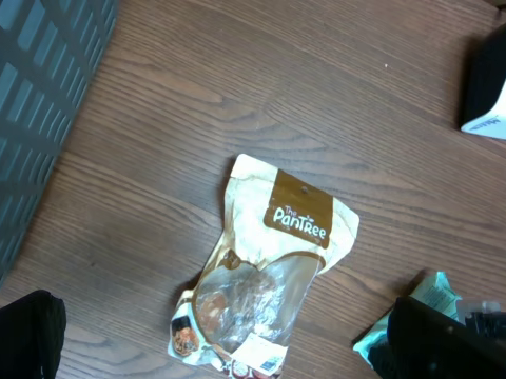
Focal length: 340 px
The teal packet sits 37.1 centimetres from the gripper's fingertips.
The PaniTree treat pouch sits 24.4 centimetres from the gripper's fingertips.
